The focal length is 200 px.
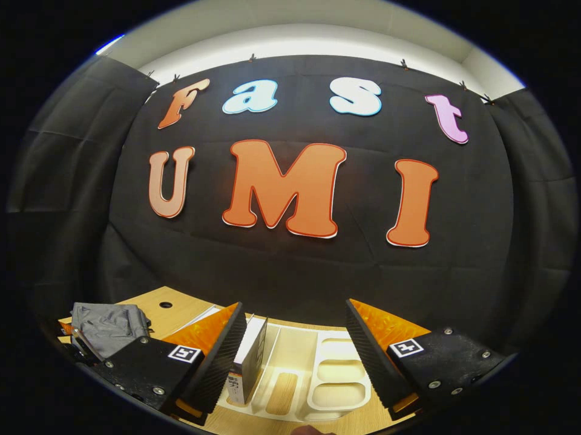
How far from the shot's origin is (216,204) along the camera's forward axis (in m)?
0.591

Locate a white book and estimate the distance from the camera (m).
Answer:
[249, 356], 0.212 m

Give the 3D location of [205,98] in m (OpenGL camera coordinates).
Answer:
(-0.357, 0.575, -0.607)

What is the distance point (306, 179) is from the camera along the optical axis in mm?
527

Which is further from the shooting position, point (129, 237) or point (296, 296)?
point (129, 237)

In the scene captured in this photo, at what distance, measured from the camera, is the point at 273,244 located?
564 mm

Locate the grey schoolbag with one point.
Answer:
(108, 326)

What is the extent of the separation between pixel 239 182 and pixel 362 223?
1.261 ft

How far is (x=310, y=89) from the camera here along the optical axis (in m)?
0.528

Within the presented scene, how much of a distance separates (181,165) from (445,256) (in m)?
0.989

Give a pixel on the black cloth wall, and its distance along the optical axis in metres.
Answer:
[293, 266], 0.561 metres

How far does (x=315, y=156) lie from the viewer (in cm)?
52.0

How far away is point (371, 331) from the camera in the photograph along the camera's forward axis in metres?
0.089

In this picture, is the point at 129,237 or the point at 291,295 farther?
the point at 129,237

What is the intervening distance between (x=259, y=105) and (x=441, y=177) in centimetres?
66.2

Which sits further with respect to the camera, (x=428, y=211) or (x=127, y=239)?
(x=127, y=239)

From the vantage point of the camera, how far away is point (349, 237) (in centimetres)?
52.1

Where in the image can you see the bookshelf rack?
(319,369)

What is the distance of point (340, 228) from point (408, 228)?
0.210 m

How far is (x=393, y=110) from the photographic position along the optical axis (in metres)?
0.480

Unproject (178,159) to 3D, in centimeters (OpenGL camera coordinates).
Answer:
(-42.0, 25.3, -60.7)
